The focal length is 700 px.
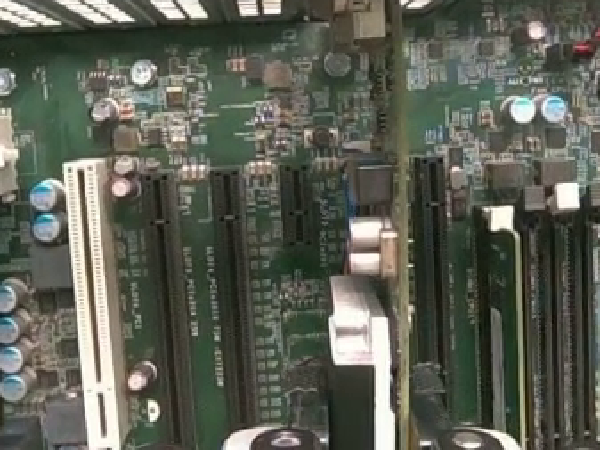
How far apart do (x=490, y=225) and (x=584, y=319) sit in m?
0.05

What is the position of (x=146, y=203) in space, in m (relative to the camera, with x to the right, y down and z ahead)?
(-0.046, -0.007, 0.213)

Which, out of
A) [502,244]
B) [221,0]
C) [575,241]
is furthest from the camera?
[575,241]

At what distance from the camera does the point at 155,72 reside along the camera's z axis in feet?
0.69

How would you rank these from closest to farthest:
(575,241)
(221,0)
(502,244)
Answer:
(221,0), (502,244), (575,241)

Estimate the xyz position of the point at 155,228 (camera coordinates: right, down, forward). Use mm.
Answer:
(-43, 1, 214)

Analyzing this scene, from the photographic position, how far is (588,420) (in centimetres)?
22.9

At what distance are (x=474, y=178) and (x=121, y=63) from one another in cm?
11.4

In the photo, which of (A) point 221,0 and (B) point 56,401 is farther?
(B) point 56,401

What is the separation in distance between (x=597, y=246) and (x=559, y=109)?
0.05m

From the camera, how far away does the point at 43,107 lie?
0.696ft

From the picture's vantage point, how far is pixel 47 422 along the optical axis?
0.729 ft

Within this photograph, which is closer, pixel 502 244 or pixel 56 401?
pixel 502 244

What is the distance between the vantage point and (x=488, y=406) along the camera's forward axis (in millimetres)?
225

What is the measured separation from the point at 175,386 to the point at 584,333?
132 millimetres

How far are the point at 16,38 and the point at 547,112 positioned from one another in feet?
0.53

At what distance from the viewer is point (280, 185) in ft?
0.70

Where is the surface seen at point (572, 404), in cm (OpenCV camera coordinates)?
(8.9, 5.8, 22.8)

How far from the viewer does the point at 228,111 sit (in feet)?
0.70

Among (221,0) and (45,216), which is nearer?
(221,0)

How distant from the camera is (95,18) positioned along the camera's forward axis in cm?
18.6

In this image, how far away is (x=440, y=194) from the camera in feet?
0.70

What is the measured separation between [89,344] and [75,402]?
0.079ft
